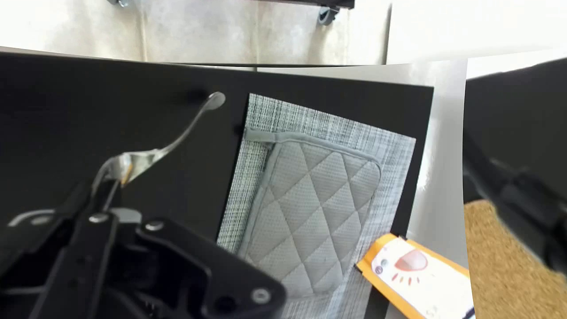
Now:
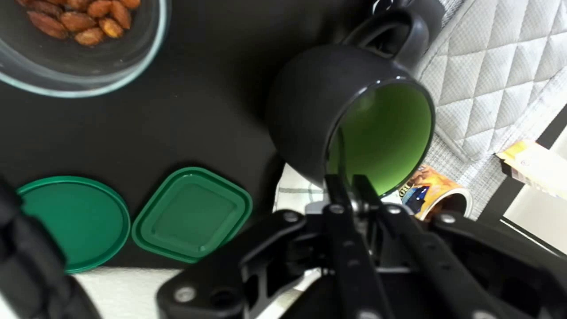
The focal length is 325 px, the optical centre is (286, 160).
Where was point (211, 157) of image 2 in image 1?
out of view
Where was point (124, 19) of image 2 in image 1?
out of view
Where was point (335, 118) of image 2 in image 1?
out of view
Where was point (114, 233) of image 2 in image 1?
out of view
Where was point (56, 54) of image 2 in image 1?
out of view
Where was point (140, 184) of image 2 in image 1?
out of view
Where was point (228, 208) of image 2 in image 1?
out of view
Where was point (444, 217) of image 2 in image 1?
on the gripper
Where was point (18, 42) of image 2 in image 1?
out of view
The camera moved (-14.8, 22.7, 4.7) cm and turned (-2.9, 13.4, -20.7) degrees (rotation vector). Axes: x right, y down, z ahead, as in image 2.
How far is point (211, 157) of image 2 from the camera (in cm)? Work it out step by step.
Match in image 1: out of view, so can't triangulate
Depth by eye ≈ 28.0 cm
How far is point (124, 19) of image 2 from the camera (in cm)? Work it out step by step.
Match in image 1: out of view, so can't triangulate
Depth by eye ≈ 19.7 cm
